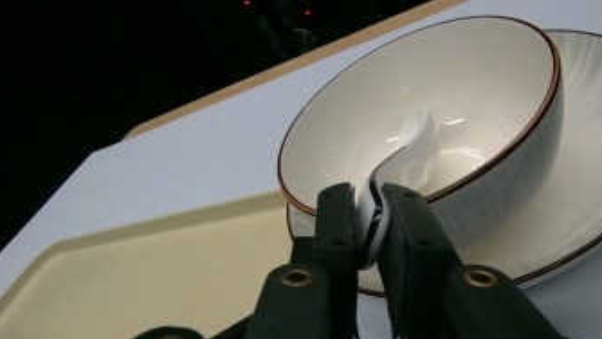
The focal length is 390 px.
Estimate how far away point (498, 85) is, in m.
0.172
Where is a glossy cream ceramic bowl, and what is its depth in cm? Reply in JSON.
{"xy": [473, 69], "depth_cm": 17.9}
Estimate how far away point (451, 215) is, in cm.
12.0
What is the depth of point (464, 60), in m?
0.180
